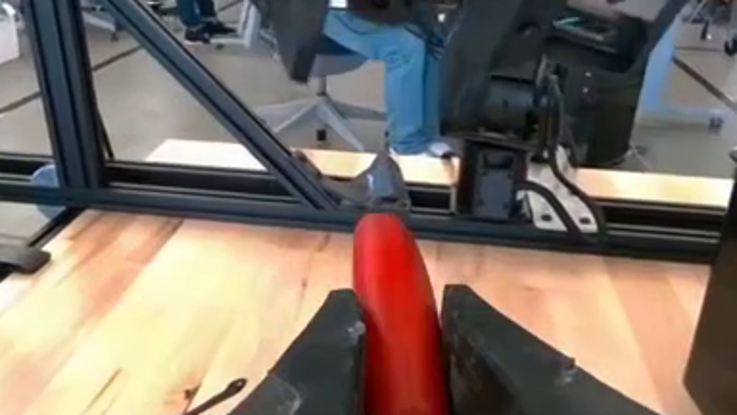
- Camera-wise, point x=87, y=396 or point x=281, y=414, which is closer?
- Point x=281, y=414.
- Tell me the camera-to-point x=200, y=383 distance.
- Around 0.36 m.
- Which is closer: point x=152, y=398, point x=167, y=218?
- Point x=152, y=398.
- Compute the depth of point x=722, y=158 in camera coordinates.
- Around 2.63 m.
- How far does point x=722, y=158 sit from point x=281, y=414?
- Around 2.96 m.
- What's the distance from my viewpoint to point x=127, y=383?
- Around 0.36 m.
